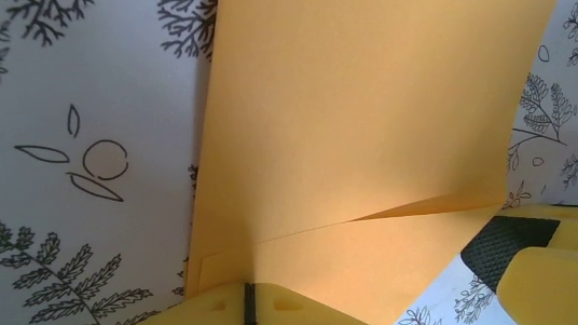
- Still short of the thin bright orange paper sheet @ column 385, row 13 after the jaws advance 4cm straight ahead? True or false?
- false
